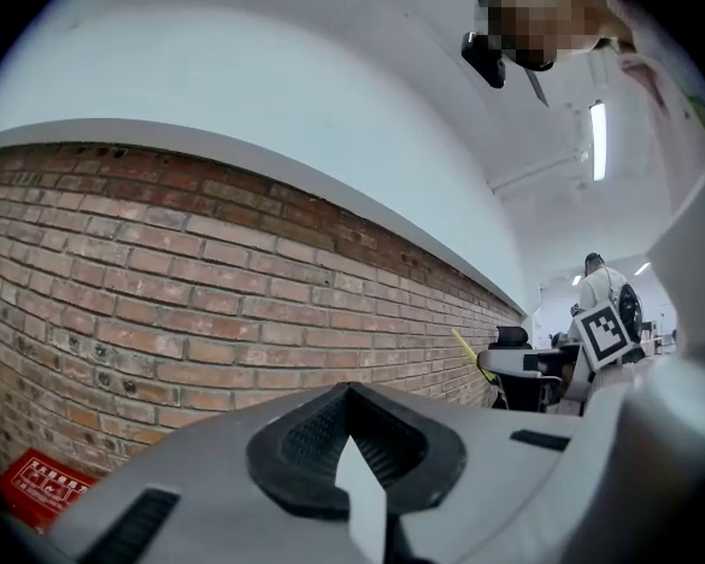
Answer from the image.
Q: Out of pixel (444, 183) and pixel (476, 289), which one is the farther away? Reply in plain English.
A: Pixel (476, 289) is further away.
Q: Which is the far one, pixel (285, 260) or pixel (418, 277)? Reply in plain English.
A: It's pixel (418, 277).
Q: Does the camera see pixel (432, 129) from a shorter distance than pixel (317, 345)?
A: Nope.
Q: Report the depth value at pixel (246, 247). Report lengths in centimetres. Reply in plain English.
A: Approximately 41.8 centimeters.
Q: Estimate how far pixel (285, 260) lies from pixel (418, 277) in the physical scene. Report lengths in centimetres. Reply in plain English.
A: My estimate is 57.5 centimeters.
